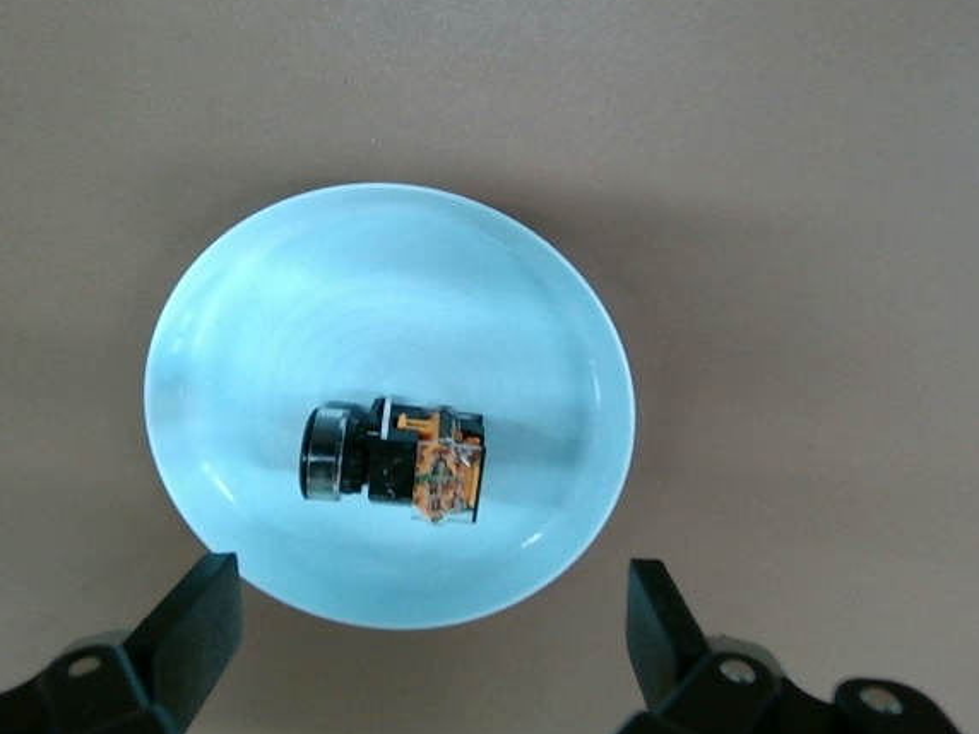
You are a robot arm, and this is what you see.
need to line the fingers up with the light blue plate at (351, 291), which way, left or right? Hmm, left.
4 cm forward along the gripper axis — would that still leave it short of the light blue plate at (351, 291)? Answer yes or no. yes
